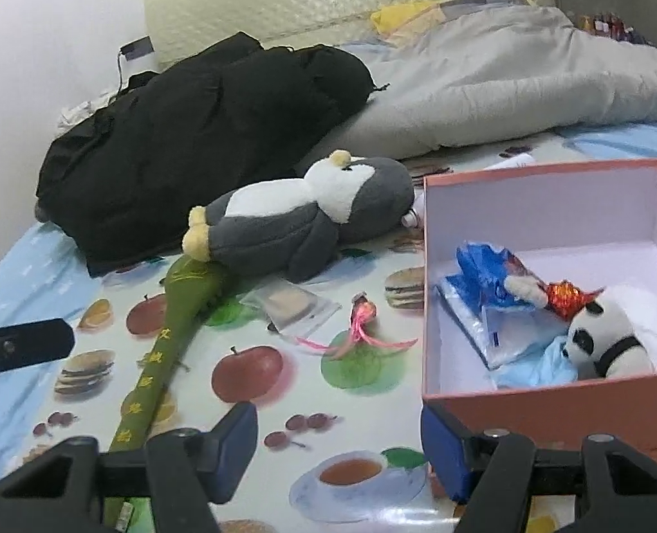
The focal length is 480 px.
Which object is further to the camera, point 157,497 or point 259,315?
point 259,315

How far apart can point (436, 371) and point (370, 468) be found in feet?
0.35

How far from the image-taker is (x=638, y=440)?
0.27 meters

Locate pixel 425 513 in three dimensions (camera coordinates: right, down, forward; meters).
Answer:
(0.074, 0.190, 0.329)

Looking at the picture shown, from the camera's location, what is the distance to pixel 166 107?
2.715ft

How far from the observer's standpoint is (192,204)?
2.521 feet

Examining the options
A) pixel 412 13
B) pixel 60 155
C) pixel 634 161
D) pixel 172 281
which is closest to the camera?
pixel 634 161

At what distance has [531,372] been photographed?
1.356 feet

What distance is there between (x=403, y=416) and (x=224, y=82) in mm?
675

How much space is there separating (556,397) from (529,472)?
21.5 centimetres

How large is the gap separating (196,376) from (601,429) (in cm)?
42.5

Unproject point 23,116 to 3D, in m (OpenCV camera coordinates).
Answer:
(-1.277, -0.649, 1.641)

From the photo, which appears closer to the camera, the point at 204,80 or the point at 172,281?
the point at 172,281

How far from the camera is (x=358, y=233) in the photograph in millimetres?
647

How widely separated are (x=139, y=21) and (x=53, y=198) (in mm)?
1636

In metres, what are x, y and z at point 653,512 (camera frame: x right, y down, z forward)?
(0.049, 0.036, 0.052)

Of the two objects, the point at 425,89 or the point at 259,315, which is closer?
the point at 259,315

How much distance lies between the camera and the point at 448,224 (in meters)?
0.57

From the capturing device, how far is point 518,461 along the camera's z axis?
0.258ft

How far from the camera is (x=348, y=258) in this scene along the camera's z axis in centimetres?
65.7

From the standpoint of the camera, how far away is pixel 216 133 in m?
0.79

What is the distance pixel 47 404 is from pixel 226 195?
39.9 cm

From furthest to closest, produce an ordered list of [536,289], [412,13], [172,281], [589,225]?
1. [412,13]
2. [172,281]
3. [589,225]
4. [536,289]
